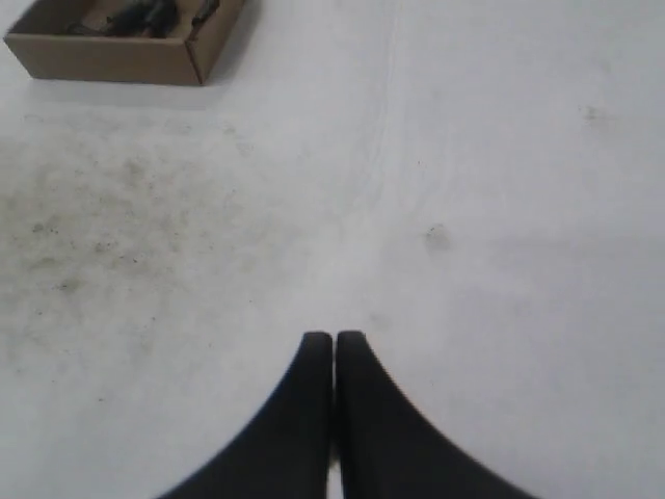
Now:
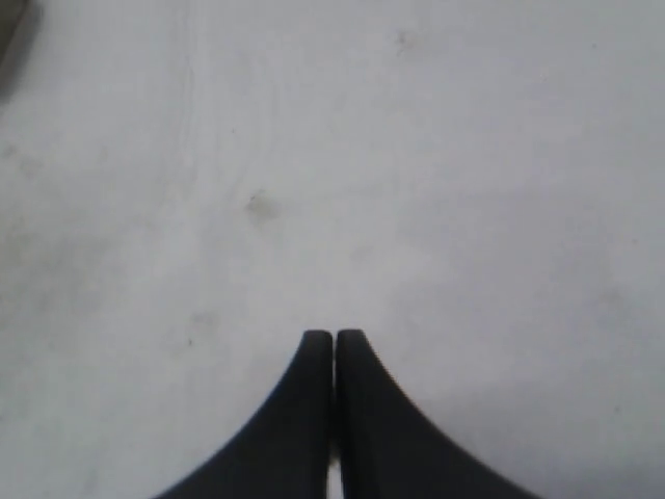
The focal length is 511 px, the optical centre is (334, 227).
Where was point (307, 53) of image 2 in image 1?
[494, 101]
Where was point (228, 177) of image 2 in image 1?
[408, 201]
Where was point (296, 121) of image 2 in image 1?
[476, 164]
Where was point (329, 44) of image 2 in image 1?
[517, 97]
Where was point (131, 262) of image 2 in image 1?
[318, 254]
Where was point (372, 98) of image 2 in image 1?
[551, 160]
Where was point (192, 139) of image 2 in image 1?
[380, 158]
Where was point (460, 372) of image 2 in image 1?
[596, 438]
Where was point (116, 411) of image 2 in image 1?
hidden
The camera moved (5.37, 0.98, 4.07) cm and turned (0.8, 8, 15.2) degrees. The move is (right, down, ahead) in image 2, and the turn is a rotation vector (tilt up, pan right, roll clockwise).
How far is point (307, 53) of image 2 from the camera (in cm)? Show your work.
In image 1: (494, 101)
Lens distortion: small
With the camera's turn undone = (494, 101) rotated by (-0.8, -8, -15.2) degrees = (383, 85)
Disparity in x = 383 - 307 = 76 px
Pixels from centre = 383 - 334 = 49 px
Depth = (focal length * move right - pixels from centre * move ahead) / disparity = (511 * 5.37 - 49 * 4.07) / 76 = (2744.07 - 199.43) / 76 = 2544.64 / 76 = 33.5 cm
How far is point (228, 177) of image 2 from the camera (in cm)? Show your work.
In image 1: (408, 201)
Lens distortion: small
With the camera's turn undone = (408, 201) rotated by (-0.8, -8, -15.2) degrees = (329, 199)
Disparity in x = 329 - 228 = 101 px
Pixels from centre = 329 - 334 = -5 px
Depth = (focal length * move right - pixels from centre * move ahead) / disparity = (511 * 5.37 - (-5) * 4.07) / 101 = (2744.07 - (-20.35)) / 101 = 2764.42 / 101 = 27.4 cm
